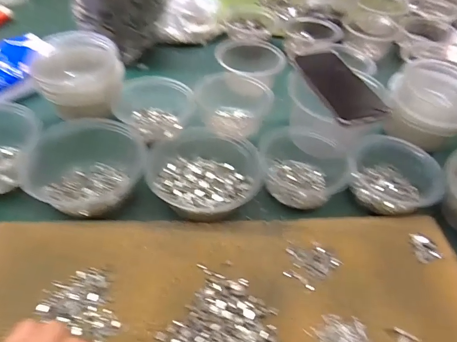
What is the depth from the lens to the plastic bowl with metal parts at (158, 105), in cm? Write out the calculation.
Edge pixels: (112, 109), (194, 109)
Real size parallel to the image plane ≈ 12.4 cm
Size in the image = 194 - 112 = 82 px
Focal length ≈ 340 px
Distance = focal length · real size / size in the image = 340 · 12.4 / 82 = 51.4 cm
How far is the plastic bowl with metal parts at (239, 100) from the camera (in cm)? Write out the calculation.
Edge pixels: (195, 100), (274, 100)
Real size parallel to the image plane ≈ 12.5 cm
Size in the image = 274 - 195 = 79 px
Distance = focal length · real size / size in the image = 340 · 12.5 / 79 = 53.8 cm
